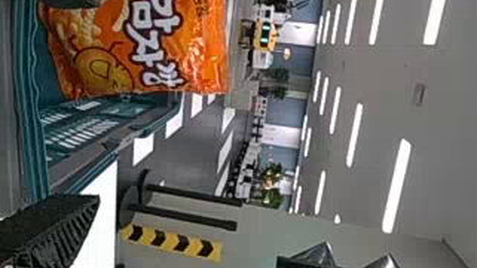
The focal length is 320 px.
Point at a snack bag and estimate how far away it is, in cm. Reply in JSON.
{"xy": [141, 45], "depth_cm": 38.2}
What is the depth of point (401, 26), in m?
4.576
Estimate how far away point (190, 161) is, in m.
4.532
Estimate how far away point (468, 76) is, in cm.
282.2
